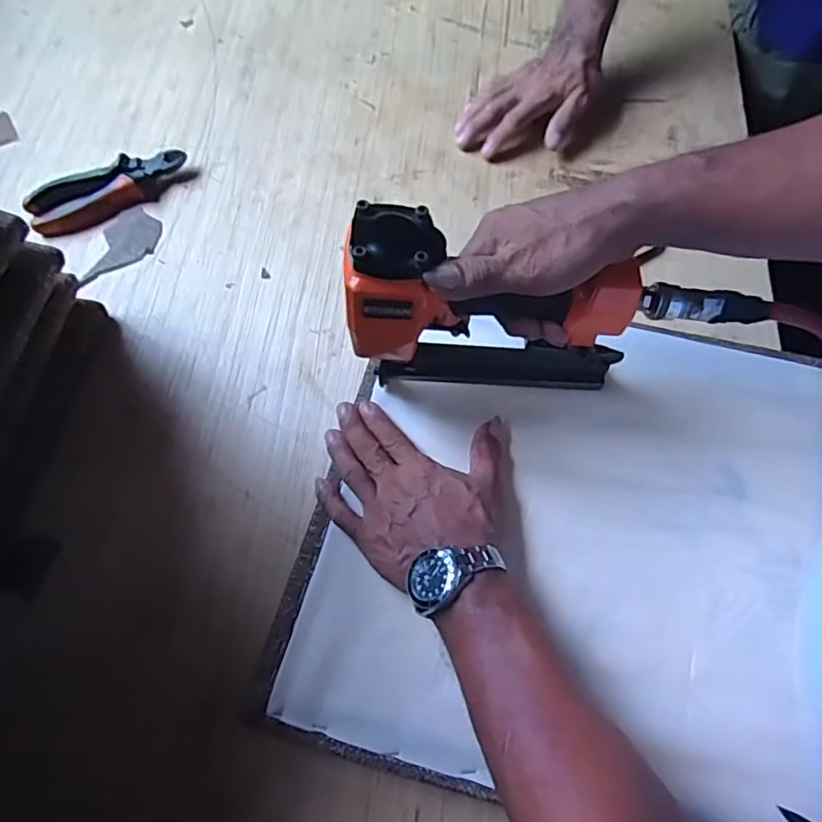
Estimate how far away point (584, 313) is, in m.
0.384
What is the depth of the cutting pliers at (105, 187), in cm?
61.4
